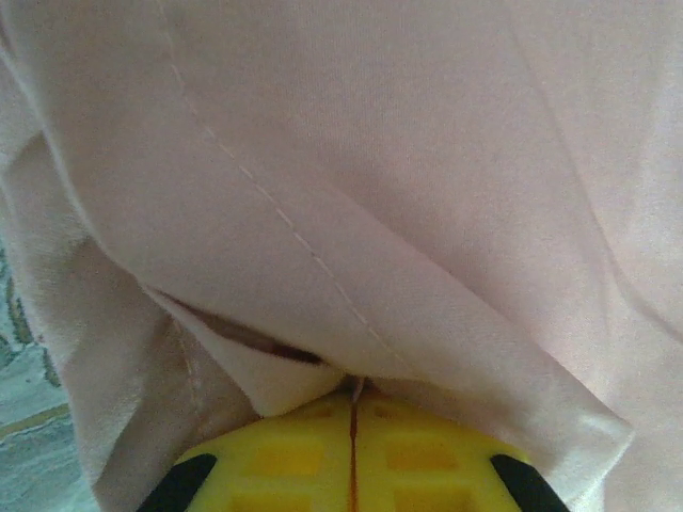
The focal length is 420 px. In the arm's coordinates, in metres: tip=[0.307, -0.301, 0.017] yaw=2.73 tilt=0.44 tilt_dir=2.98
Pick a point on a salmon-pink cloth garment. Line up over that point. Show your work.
Salmon-pink cloth garment: at (418, 196)
Going straight down, the gripper lands at: (352, 414)
Gap right in the picture ~ 0.015 m
Gap up in the picture ~ 0.047 m
Picture right, in the arm's axes = (cos(yaw), sin(yaw)) = (cos(2.73), sin(2.73)) = (-0.916, 0.400)
Picture up, in the arm's axes = (-sin(yaw), cos(yaw)) = (-0.400, -0.916)
Move = gap right * picture right + gap up * picture up = 0.015 * (-0.916, 0.400) + 0.047 * (-0.400, -0.916) = (-0.033, -0.037) m
Target = tip + move = (0.307, -0.301) + (-0.033, -0.037) = (0.274, -0.338) m
Distance to move = sqrt((-0.033)**2 + (-0.037)**2) = 0.050 m
Lined up before the move (within 0.02 m)? 0.050 >= 0.02, so no
